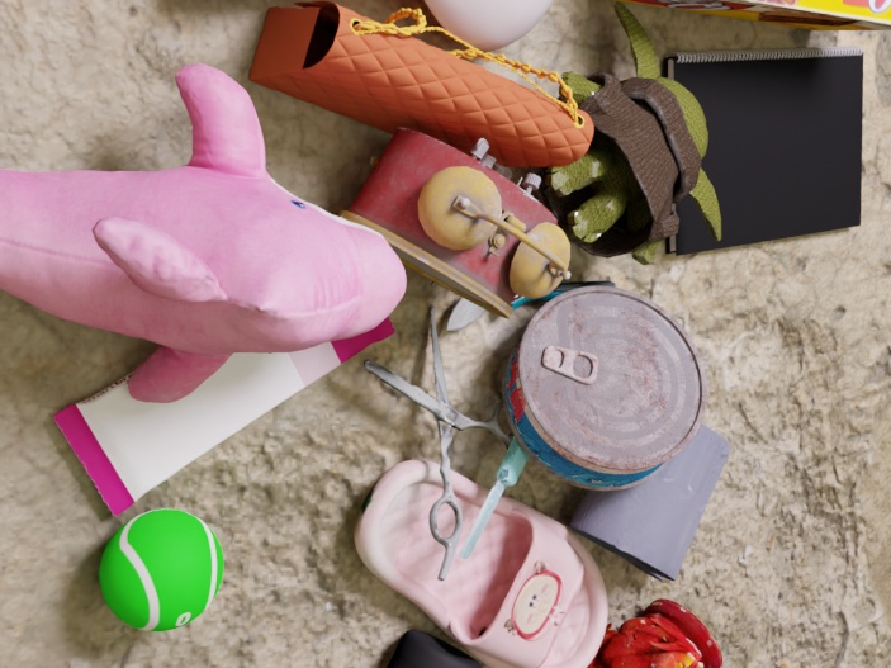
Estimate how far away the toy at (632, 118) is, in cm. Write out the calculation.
Opposite edges: (615, 3), (653, 259)
True span across the line of sight ≈ 17.3 cm
Apparent span = sqrt((653 - 615)^2 + (259 - 3)^2) = 259 px
Focal length ≈ 1160 px
Distance from the camera = focal length * true span / apparent span = 1160 * 17.3 / 259 = 77.5 cm
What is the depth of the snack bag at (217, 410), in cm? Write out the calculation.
Opposite edges: (99, 495), (389, 322)
True span across the line of sight ≈ 19.7 cm
Apparent span = sqrt((389 - 99)^2 + (495 - 322)^2) = 338 px
Distance from the camera = focal length * true span / apparent span = 1160 * 19.7 / 338 = 67.6 cm
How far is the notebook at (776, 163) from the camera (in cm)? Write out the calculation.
Opposite edges: (763, 50), (763, 242)
True span across the line of sight ≈ 15.0 cm
Apparent span = 242 - 50 = 192 px
Distance from the camera = focal length * true span / apparent span = 1160 * 15.0 / 192 = 90.6 cm
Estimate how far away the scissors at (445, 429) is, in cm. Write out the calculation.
Opposite edges: (369, 360), (444, 580)
True span across the line of sight ≈ 14.7 cm
Apparent span = sqrt((444 - 369)^2 + (580 - 360)^2) = 232 px
Distance from the camera = focal length * true span / apparent span = 1160 * 14.7 / 232 = 73.5 cm
